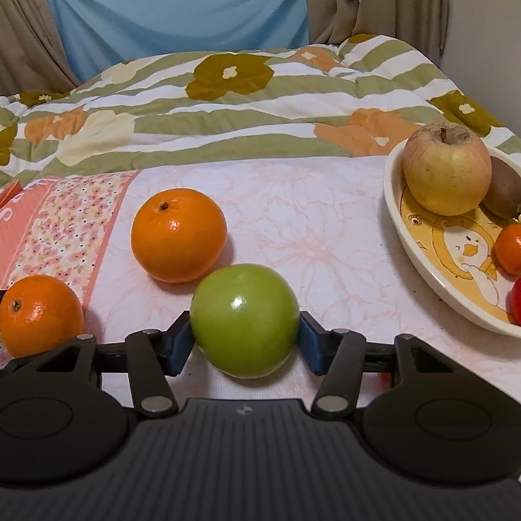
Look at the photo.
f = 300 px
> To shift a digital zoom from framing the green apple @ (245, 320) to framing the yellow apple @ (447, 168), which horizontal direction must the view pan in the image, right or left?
right
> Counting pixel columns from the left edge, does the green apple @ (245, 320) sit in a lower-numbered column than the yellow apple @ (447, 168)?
yes
